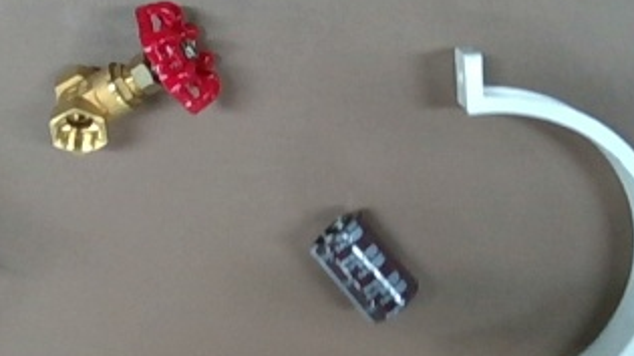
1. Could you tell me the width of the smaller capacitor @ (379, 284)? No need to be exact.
3 centimetres
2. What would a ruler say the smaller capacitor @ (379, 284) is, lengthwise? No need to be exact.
5 centimetres
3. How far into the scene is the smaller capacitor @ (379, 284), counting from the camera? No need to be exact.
36 centimetres
